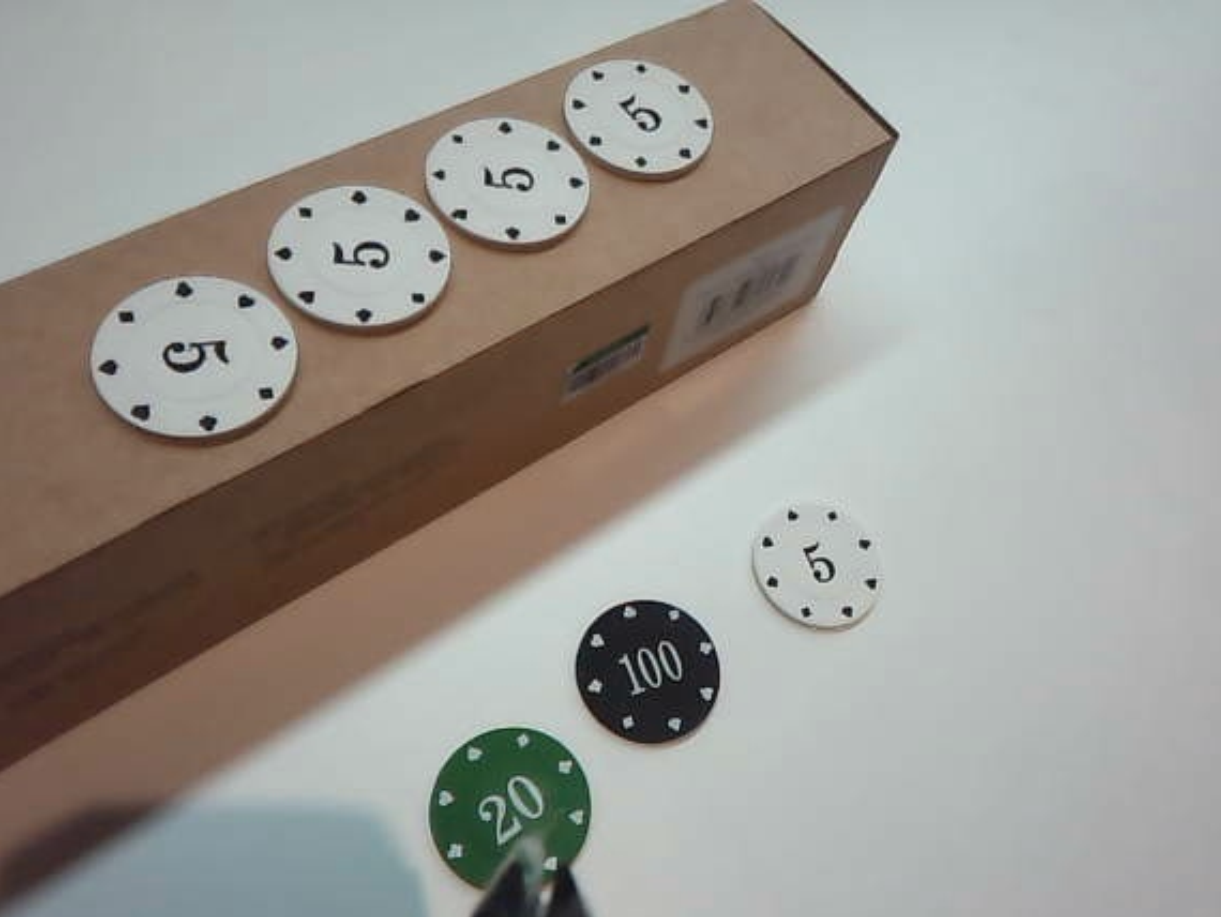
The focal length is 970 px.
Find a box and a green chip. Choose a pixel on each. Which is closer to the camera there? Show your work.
Box: at (99, 551), depth ~ 18.0 cm
Green chip: at (513, 783), depth ~ 23.8 cm
Depths: 18.0 < 23.8
Answer: box
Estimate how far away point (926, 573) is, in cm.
28.5
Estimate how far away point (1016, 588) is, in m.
0.289
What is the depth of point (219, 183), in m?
0.297
